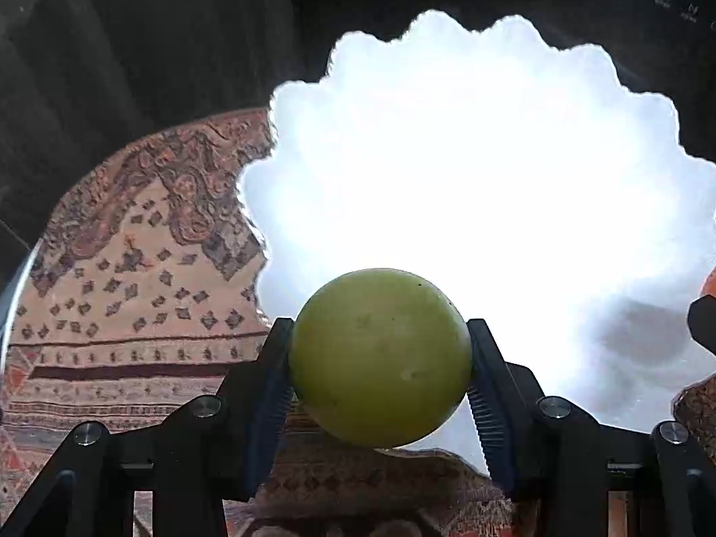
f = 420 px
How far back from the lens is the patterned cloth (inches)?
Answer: 9 in
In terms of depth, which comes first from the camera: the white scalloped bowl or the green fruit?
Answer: the green fruit
